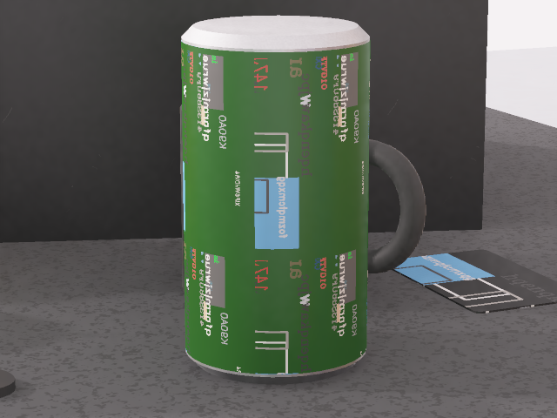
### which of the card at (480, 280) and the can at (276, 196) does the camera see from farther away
The card

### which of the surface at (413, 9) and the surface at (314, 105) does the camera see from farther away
The surface at (413, 9)

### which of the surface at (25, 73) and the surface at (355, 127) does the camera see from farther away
The surface at (25, 73)

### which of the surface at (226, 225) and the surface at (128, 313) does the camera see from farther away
The surface at (128, 313)

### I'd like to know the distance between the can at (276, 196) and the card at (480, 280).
Around 17.4 centimeters

